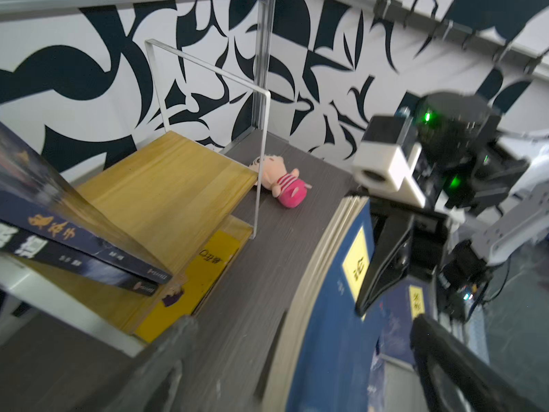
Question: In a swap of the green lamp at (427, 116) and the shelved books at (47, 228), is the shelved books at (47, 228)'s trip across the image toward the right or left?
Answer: right

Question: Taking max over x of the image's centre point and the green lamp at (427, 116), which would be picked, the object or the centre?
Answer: the object

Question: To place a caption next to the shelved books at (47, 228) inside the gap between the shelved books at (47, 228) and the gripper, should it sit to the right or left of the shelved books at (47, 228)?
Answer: right

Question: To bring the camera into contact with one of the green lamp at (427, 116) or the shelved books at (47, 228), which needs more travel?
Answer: the green lamp

